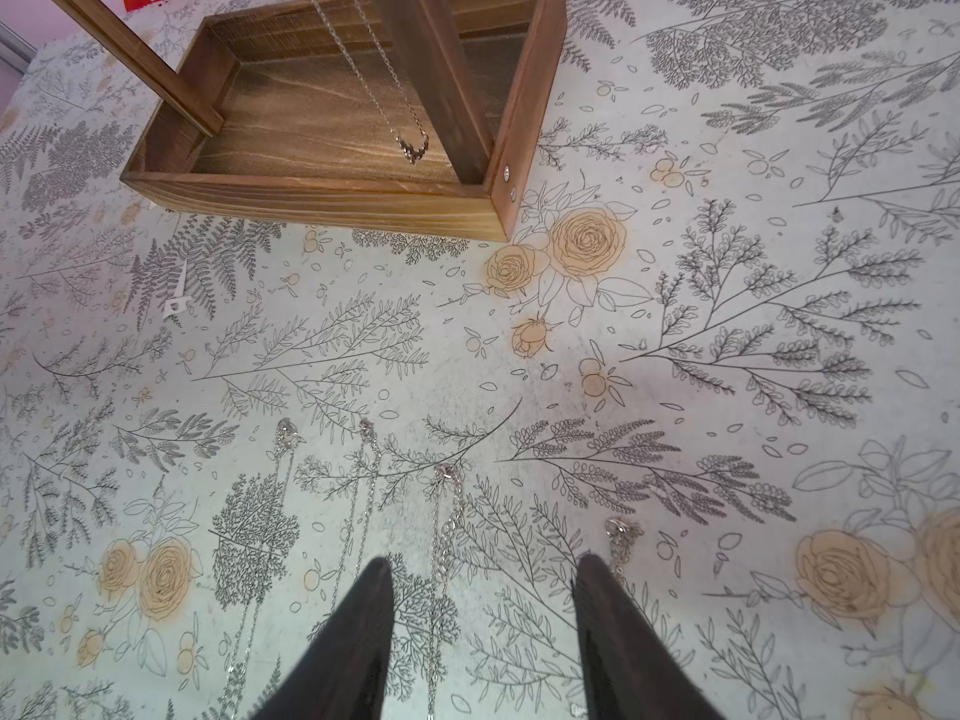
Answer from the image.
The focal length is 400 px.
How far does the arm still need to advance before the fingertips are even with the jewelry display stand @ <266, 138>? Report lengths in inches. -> 11 inches
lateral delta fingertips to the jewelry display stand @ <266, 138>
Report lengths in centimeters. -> left by 16 centimeters
